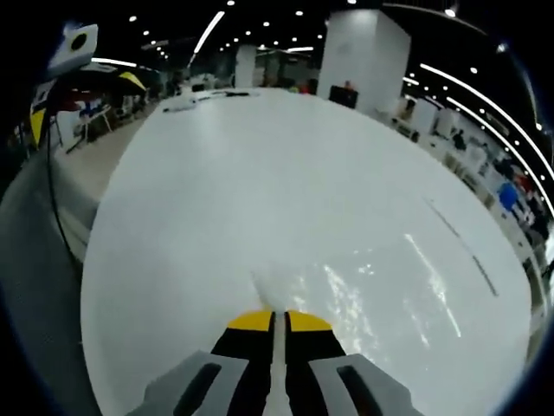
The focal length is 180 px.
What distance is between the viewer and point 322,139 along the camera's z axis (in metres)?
0.42

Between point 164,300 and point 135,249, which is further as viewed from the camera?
point 135,249

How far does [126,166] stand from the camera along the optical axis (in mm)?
270

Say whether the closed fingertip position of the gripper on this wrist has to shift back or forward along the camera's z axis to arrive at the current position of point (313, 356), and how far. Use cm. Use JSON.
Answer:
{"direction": "back", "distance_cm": 6.8}

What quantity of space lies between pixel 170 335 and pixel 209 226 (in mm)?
121

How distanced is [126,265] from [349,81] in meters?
2.89

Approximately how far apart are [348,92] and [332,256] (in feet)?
8.54

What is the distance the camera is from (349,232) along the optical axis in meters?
0.21

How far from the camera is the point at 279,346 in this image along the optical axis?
117 millimetres

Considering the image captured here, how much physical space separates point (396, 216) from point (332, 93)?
2.58 m

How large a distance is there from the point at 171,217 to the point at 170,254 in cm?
5.3

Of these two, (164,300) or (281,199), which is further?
(281,199)

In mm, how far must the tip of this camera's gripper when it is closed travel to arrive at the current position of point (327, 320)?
42

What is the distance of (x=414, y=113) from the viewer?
144.6 centimetres

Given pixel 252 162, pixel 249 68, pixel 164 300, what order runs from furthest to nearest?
1. pixel 249 68
2. pixel 252 162
3. pixel 164 300

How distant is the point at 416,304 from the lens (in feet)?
0.48

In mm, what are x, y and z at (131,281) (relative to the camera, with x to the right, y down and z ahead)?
(-144, 57, 132)

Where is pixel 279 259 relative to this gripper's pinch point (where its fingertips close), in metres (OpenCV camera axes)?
(-0.010, -0.020, 0.046)

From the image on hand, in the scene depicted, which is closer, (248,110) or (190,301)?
(190,301)

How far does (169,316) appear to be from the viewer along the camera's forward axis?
120mm

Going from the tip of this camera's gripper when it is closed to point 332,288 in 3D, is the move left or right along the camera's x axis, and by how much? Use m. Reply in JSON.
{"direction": "right", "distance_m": 0.040}

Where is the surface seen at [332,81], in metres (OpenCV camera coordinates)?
(0.842, -2.175, 2.096)

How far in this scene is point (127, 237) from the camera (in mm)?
165

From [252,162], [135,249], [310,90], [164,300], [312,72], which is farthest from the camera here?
[312,72]

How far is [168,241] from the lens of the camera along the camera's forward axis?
0.17 meters

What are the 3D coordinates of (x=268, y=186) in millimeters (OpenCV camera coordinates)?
(-13, -51, 253)

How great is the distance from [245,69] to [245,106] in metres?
5.19
